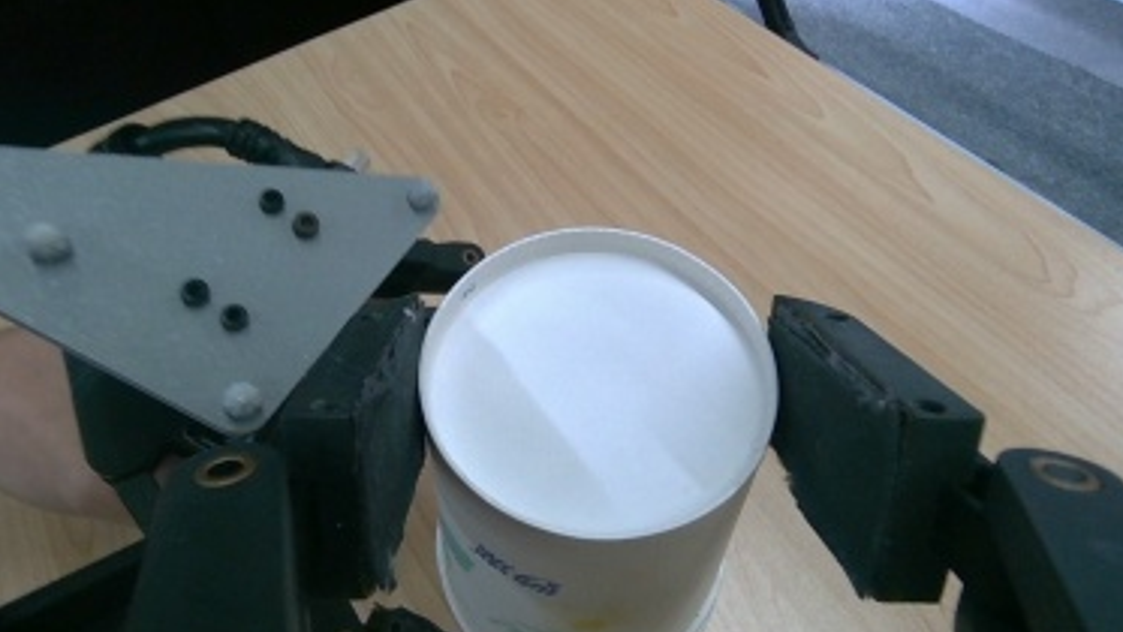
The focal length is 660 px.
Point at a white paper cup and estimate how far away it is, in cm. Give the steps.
Position in the image: (597, 383)
Edges: (435, 448), (763, 448)
Span in the image = 763 - 435 = 328 px
Real span ≈ 4.3 cm
Depth = focal length * real span / span in the image = 660 * 4.3 / 328 = 8.7 cm
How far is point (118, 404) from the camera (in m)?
0.134
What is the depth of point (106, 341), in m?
0.094
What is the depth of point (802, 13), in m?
1.518
